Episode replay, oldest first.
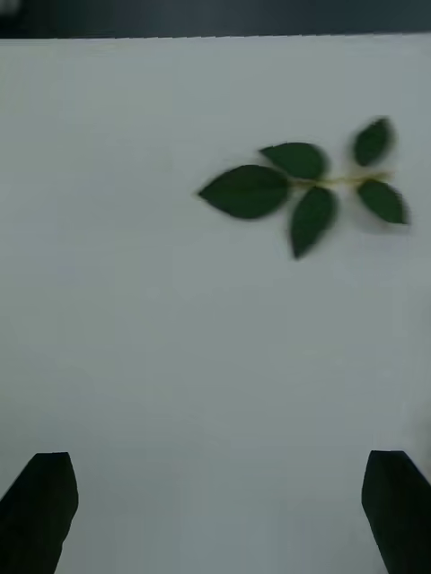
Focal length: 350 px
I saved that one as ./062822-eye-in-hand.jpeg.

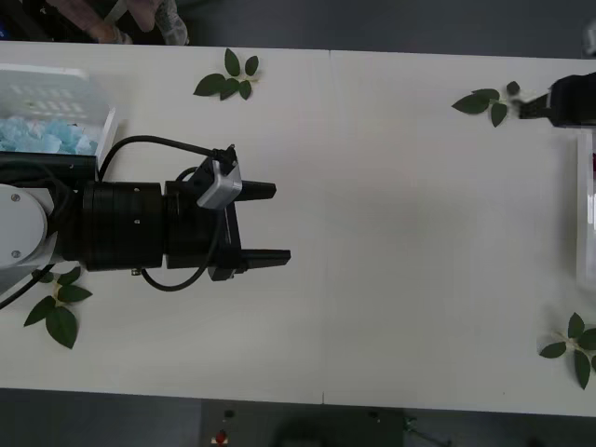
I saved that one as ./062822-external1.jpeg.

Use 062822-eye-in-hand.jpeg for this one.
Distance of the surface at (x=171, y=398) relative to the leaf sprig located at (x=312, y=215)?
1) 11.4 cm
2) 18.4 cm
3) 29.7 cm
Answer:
2
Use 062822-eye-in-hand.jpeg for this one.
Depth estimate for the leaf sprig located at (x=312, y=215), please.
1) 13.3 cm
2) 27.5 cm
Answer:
2
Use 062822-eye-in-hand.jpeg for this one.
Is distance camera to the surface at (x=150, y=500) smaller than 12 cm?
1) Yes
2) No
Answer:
2
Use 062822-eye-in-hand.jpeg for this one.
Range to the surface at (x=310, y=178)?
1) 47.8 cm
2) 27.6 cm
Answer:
2
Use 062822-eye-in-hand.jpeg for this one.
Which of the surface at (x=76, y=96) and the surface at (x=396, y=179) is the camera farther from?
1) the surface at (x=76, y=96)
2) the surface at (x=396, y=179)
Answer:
1
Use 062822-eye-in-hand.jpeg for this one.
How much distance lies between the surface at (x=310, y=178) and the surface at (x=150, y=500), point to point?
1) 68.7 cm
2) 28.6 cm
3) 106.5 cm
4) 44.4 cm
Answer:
2
